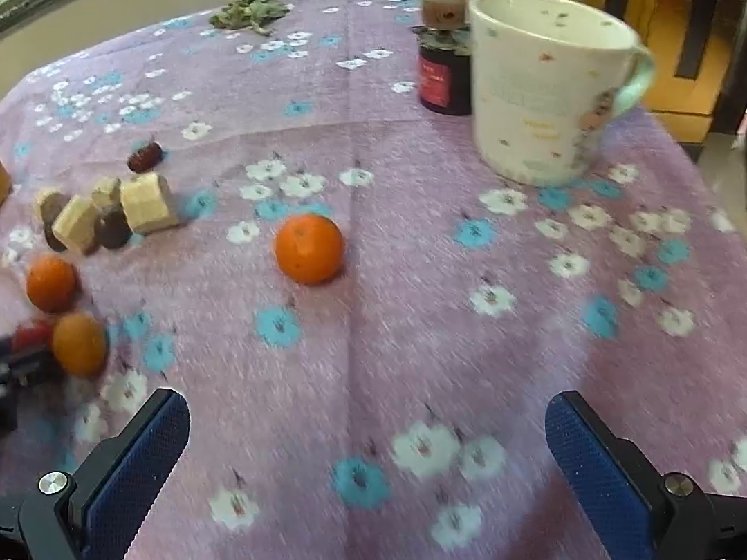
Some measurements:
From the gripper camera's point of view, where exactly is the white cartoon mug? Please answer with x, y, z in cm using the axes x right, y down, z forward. 9.6, -9.9, 17.7
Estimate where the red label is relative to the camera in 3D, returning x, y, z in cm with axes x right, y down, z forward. 4.9, -14.3, 28.7
